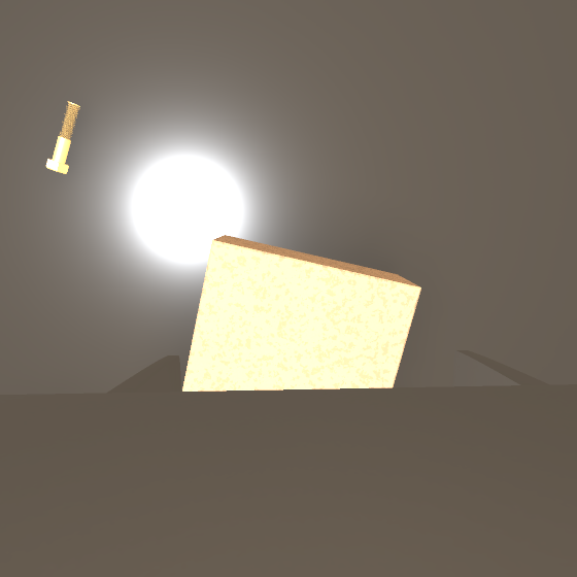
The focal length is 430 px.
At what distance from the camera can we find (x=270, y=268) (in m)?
0.187

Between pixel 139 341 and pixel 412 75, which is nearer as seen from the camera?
pixel 412 75

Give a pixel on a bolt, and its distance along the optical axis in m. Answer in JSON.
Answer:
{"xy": [64, 141], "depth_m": 0.210}

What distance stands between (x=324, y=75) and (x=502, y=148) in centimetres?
9.9

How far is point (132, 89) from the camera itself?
0.700 feet

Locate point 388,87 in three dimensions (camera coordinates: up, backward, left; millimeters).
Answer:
(101, -215, -51)

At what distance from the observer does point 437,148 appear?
22.1cm

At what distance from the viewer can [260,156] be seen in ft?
0.722

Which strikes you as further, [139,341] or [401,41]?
[139,341]

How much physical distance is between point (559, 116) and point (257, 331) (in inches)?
7.44

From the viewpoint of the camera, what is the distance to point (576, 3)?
21.0cm

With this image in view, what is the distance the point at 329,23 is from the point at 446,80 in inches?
2.57

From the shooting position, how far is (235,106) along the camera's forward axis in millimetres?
216

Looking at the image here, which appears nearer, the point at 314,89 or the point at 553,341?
the point at 314,89

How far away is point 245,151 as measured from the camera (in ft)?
0.720

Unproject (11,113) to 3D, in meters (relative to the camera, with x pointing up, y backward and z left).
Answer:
(0.088, -0.214, 0.139)

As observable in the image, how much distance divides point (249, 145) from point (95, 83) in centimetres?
8.2

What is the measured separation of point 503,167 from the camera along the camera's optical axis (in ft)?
0.731
